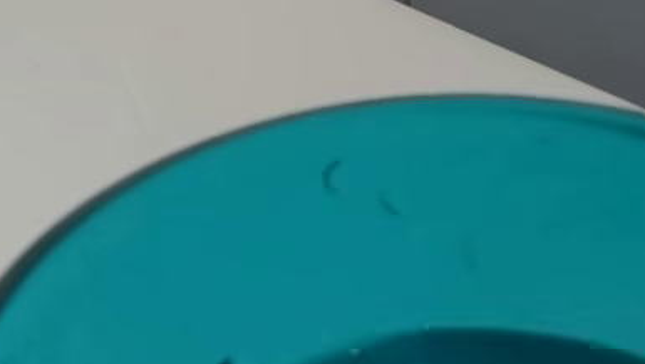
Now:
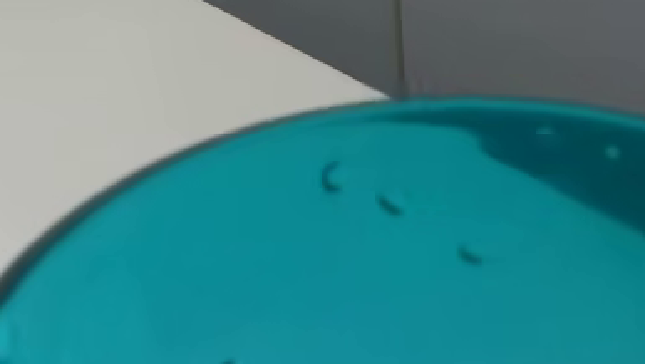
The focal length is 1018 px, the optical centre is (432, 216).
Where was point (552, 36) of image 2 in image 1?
out of view
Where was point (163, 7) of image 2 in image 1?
out of view
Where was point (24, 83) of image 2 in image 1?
out of view
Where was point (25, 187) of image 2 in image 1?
out of view
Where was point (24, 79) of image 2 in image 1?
out of view
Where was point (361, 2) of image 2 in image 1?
out of view
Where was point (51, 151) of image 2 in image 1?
out of view
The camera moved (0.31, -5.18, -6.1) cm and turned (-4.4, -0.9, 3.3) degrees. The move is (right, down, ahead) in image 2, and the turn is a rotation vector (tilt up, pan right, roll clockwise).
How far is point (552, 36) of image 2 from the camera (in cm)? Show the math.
In image 1: out of view, so can't triangulate
Estimated depth ≈ 48.7 cm
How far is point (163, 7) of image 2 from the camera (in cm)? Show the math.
In image 1: out of view, so can't triangulate
Estimated depth ≈ 45.0 cm
